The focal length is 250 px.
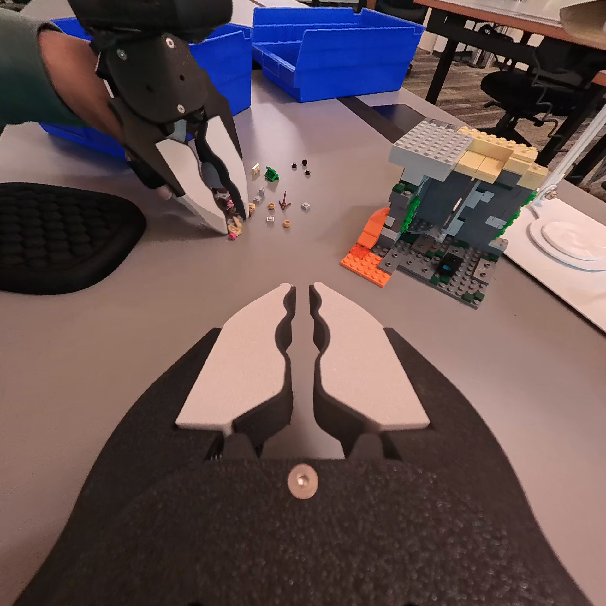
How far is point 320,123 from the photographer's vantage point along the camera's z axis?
45.3 cm

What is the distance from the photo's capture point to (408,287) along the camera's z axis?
0.243 m

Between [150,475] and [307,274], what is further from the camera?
[307,274]

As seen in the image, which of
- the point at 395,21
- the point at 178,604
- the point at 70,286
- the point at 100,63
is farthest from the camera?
the point at 395,21

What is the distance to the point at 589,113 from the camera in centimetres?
130.2

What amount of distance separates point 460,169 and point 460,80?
451.4 centimetres

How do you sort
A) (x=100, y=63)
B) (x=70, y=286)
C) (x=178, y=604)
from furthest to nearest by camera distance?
(x=70, y=286) > (x=100, y=63) > (x=178, y=604)

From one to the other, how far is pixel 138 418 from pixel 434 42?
231.11 inches

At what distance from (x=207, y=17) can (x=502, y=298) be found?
0.998 feet

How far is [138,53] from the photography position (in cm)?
18.0

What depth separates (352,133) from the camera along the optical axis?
440 millimetres

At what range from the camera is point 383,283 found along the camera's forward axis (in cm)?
23.9

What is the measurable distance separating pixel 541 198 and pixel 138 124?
17.33 inches

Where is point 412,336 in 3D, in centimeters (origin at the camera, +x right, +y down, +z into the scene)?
(9.1, 2.8, 21.2)

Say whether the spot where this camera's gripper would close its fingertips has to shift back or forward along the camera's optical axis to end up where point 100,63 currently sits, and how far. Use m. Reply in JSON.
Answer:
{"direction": "forward", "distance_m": 0.029}

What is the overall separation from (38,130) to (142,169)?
0.322 meters

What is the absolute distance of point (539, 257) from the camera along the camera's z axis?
0.275 m

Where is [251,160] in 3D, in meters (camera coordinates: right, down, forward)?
(-0.074, -0.204, 0.364)

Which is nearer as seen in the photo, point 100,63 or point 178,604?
point 178,604

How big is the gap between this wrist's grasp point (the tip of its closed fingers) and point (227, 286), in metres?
0.111

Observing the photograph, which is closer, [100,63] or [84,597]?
[84,597]

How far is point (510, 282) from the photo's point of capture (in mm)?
256

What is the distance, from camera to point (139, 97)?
184 mm

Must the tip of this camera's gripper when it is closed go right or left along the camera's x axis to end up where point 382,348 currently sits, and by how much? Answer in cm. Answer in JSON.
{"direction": "right", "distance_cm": 2.7}

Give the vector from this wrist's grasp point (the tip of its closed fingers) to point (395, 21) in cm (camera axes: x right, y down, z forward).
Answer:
(19.8, -59.6, 40.3)

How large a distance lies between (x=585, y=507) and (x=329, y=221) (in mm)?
294

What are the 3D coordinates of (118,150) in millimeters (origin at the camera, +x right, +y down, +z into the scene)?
(-233, -193, 321)
